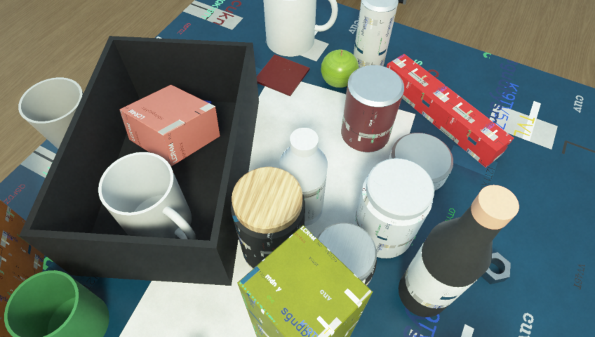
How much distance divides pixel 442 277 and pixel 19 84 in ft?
6.12

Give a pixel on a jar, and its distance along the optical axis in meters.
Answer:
(266,211), 0.426 meters

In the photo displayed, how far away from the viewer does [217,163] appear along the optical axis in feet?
2.03

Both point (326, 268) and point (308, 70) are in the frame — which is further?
point (308, 70)

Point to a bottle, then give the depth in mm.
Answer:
(456, 253), 376 mm

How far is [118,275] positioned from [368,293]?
1.139ft

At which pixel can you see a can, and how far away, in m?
[374,31], 0.637 m

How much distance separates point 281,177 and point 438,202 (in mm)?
256

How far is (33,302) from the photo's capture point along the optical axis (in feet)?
1.52

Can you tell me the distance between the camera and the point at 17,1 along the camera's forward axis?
2.00 metres

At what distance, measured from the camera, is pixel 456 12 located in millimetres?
1969

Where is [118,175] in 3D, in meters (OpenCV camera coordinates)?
(-0.214, 0.008, 0.511)

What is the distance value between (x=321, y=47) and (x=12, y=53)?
165.7 centimetres

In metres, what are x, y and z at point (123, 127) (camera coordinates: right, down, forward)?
(-0.259, -0.061, 0.634)

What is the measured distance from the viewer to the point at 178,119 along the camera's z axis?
1.712 feet

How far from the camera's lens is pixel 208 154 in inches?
24.65

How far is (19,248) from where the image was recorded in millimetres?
492

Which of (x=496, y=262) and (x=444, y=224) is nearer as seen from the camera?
(x=444, y=224)

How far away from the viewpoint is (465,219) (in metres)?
0.35

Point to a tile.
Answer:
(282, 75)

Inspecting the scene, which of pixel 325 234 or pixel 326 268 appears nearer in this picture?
pixel 326 268
